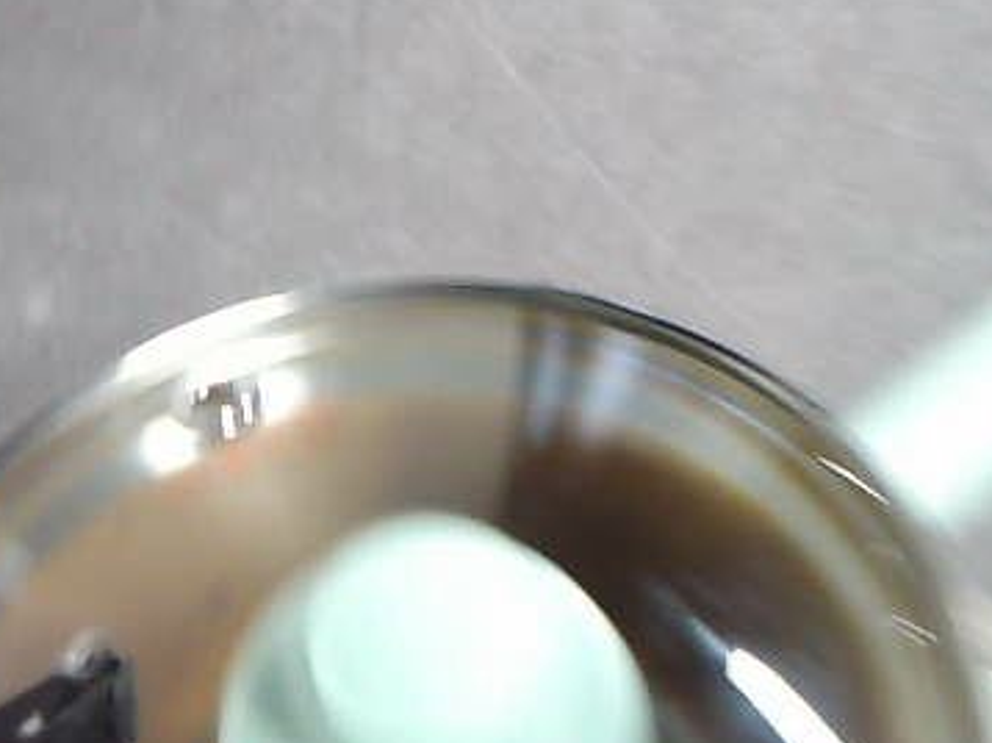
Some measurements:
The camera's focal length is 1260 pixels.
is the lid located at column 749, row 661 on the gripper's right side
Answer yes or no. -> Yes.
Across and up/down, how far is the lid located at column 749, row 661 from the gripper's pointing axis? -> 2.2 centimetres to the right; 3.7 centimetres down.
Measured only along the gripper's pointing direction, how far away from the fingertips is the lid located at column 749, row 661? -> 6.2 centimetres.
